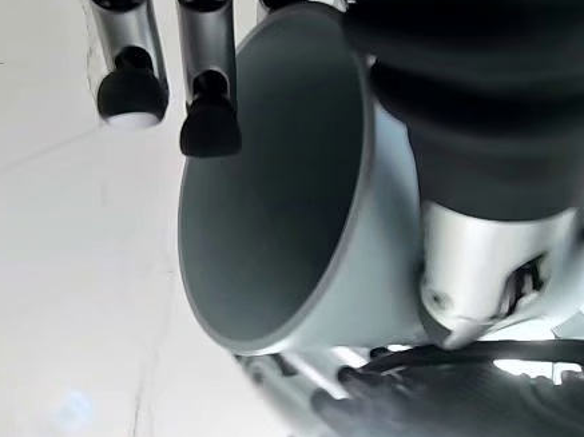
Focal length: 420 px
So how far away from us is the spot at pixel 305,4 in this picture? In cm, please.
about 11.0 centimetres
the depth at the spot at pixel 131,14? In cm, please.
about 10.5 centimetres
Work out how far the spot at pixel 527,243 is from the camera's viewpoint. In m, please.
about 0.083 metres
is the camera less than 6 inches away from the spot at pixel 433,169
yes
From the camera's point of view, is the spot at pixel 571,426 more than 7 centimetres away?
yes
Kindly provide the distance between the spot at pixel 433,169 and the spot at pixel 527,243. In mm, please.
about 24 millimetres
